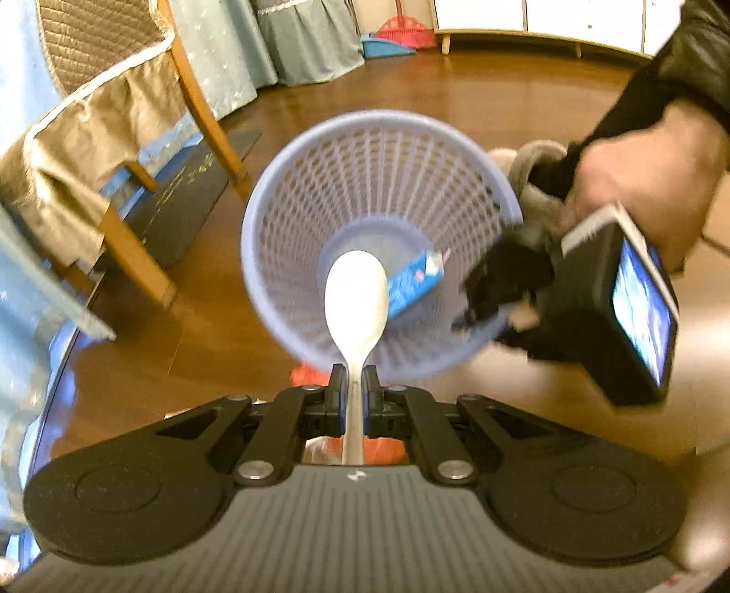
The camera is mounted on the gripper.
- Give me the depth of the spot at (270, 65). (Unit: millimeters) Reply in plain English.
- Relative to the camera, the spot at (270, 65) sits at a depth of 1181 mm.
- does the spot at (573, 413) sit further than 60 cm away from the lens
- nope
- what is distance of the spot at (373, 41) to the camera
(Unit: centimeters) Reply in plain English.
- Measured from the camera, the spot at (373, 41) is 125.2 cm away.
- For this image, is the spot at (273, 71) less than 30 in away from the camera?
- nope
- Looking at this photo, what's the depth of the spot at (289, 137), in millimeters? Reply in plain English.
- The spot at (289, 137) sits 917 mm from the camera.
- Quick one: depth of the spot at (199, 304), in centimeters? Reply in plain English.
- The camera sees the spot at (199, 304) at a depth of 58.2 cm.
